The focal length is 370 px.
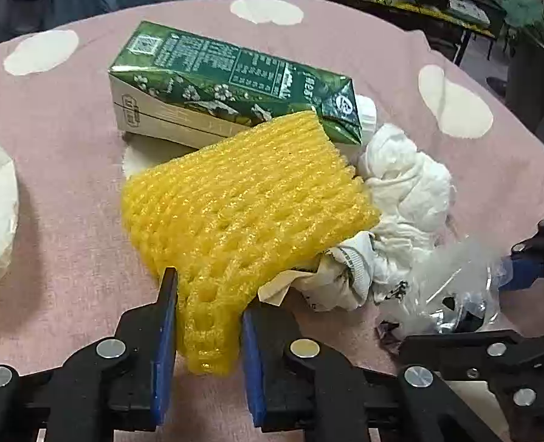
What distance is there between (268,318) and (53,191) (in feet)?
0.459

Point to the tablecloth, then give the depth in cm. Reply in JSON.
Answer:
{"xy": [62, 318], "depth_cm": 13.2}

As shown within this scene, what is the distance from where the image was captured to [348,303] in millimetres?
168

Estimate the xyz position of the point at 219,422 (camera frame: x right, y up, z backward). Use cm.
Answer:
(-1.6, -7.4, -12.1)

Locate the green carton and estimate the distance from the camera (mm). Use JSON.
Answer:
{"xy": [233, 92], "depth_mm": 156}

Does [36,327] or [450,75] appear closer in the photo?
[36,327]

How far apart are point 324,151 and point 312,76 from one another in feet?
0.219

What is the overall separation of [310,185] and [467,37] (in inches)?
30.73

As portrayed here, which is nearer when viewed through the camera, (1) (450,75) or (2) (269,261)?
(2) (269,261)

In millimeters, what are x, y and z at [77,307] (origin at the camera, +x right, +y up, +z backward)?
(-78, -38, -136)

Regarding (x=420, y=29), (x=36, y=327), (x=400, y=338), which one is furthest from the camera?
(x=420, y=29)

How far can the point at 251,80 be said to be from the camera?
16.0 centimetres

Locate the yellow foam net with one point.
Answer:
(245,201)

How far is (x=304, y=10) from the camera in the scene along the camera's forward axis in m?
0.302

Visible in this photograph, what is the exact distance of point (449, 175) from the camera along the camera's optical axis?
17.9 cm

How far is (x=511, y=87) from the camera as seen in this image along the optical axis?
178.4 centimetres

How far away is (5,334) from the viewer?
4.74 inches

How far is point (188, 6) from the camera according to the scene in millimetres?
293

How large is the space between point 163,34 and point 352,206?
128 millimetres

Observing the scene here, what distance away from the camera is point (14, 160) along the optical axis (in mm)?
176
